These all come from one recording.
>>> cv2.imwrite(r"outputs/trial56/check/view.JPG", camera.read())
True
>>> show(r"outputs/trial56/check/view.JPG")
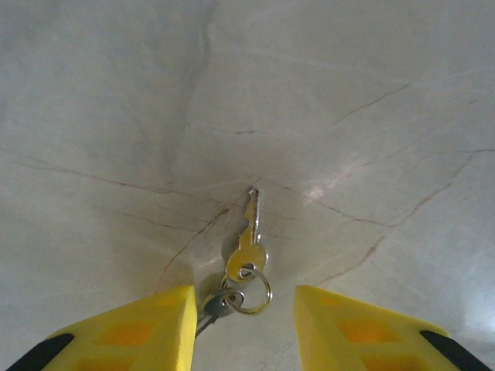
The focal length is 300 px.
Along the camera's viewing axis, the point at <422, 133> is 9.0 cm out.
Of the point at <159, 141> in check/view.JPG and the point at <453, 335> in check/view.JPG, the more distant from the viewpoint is the point at <453, 335> in check/view.JPG.
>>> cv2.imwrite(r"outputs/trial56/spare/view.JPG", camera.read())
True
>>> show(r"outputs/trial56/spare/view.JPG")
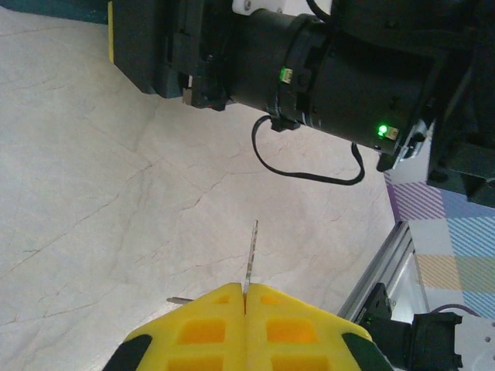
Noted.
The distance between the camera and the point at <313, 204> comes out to 40.8 cm.
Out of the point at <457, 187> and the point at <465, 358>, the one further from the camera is the point at <465, 358>.
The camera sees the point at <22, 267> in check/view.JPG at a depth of 8.3 cm.
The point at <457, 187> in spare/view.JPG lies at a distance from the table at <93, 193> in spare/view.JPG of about 21.4 cm.
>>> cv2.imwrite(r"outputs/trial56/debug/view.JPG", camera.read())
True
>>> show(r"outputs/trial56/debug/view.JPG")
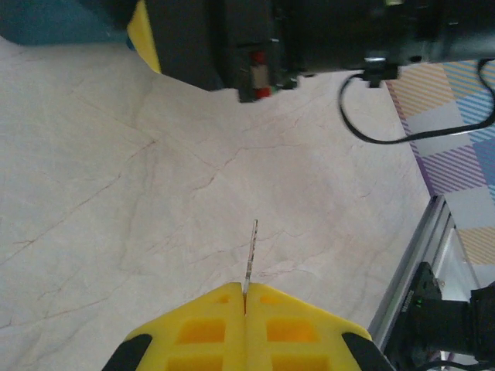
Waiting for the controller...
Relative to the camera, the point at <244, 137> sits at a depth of 27.7 cm.
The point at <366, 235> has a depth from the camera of 38.4 cm.
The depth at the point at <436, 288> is 47.5 cm.
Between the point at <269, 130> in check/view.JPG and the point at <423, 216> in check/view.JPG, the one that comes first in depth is the point at <269, 130> in check/view.JPG.
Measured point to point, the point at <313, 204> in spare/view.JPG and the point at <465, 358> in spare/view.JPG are 24.0 cm apart.
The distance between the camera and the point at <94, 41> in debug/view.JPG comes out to 19.8 cm.
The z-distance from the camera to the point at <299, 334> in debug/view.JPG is 7.3 cm.
